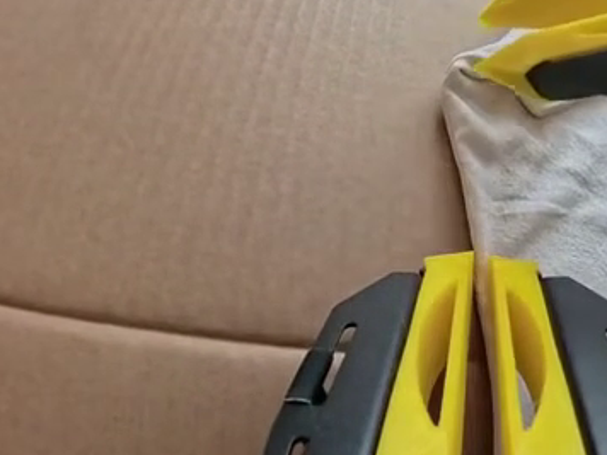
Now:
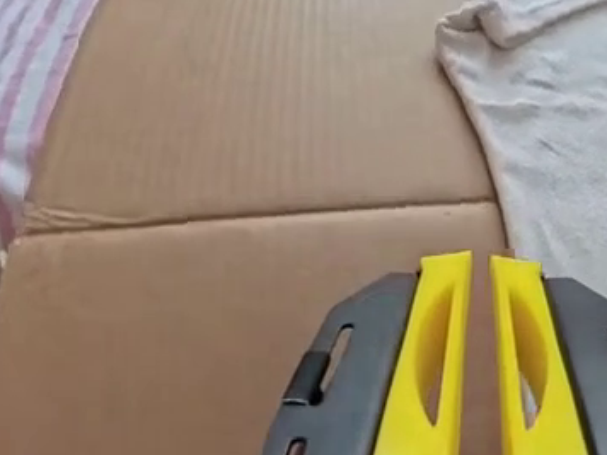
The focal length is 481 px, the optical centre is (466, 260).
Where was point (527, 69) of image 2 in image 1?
[558, 151]
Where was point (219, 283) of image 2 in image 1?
[48, 426]
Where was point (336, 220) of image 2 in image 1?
[234, 359]
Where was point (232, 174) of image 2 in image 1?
[92, 242]
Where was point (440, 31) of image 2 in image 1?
[451, 70]
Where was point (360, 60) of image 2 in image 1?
[326, 87]
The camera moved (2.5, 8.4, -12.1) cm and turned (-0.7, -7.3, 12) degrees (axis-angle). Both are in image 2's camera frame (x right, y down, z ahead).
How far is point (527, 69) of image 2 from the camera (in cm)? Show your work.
Match in image 1: (558, 151)
Lens distortion: too large to triangulate
Depth ≈ 41.0 cm
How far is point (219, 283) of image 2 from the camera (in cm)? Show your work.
Match in image 1: (48, 426)
Lens distortion: too large to triangulate
Depth ≈ 28.9 cm
